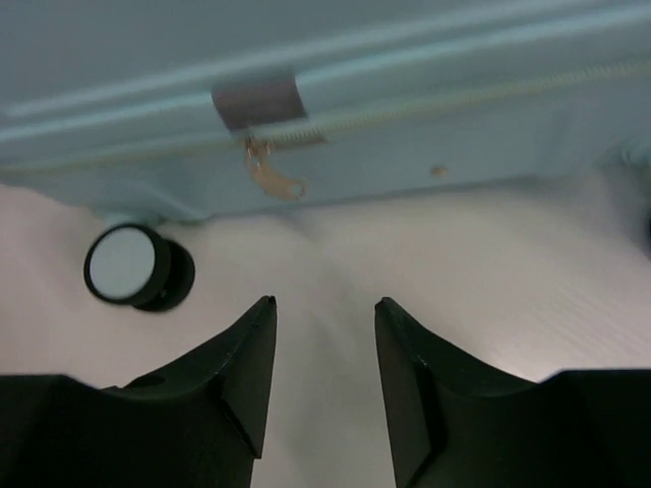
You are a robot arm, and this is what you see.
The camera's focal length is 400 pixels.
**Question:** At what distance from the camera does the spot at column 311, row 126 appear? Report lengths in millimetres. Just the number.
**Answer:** 145

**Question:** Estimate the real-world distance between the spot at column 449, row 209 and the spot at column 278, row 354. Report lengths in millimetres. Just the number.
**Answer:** 140

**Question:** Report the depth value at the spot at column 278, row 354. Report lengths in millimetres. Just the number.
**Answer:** 252

